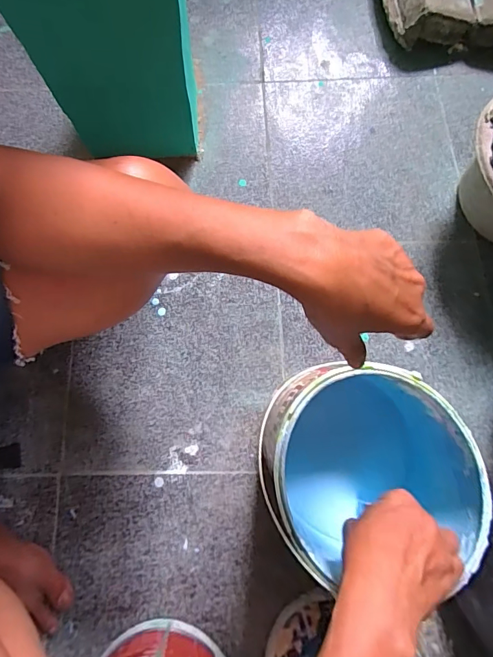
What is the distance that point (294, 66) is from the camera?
0.627 meters

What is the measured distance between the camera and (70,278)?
27.4 cm

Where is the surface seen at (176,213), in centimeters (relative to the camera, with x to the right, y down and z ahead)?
(-4.2, -7.0, 22.1)

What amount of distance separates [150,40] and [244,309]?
1.254ft

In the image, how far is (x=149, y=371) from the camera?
23.17 inches

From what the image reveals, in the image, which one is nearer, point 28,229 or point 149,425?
point 28,229

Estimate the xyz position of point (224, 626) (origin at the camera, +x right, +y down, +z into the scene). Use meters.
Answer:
(-0.036, 0.321, 0.583)

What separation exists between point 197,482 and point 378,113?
0.626 m

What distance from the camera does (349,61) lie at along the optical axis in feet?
2.067

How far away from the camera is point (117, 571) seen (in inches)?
22.70

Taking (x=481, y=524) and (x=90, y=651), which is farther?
(x=90, y=651)

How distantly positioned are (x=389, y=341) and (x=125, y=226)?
18.90 inches

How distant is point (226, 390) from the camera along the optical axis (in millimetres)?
596

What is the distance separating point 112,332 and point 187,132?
0.311 m

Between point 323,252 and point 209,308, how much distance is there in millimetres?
394

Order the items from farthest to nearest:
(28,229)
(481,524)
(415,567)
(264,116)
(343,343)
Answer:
1. (264,116)
2. (481,524)
3. (415,567)
4. (343,343)
5. (28,229)

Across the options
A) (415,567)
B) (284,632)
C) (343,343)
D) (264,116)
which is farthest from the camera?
(264,116)

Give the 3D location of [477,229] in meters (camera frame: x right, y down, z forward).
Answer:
(0.339, -0.161, 0.613)

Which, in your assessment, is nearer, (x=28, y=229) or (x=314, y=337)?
(x=28, y=229)

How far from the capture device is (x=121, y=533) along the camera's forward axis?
57.8 centimetres

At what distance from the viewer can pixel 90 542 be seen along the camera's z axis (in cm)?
57.6

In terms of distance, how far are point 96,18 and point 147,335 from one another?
0.413 m

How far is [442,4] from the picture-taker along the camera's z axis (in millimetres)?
566
